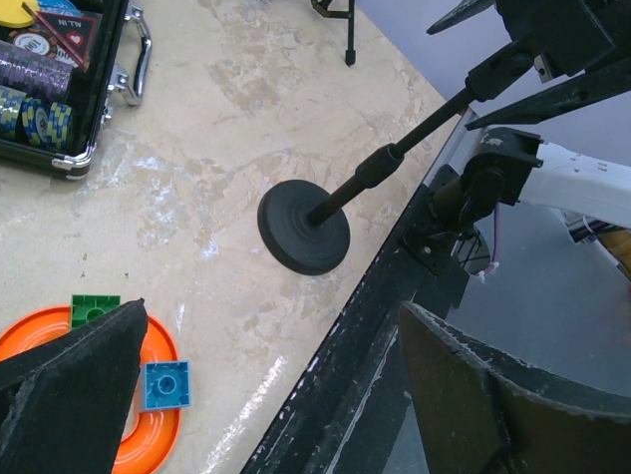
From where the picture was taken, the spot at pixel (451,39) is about 738 mm away.
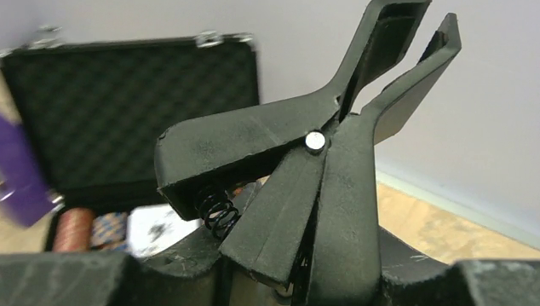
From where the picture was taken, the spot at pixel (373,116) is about 98 mm away.
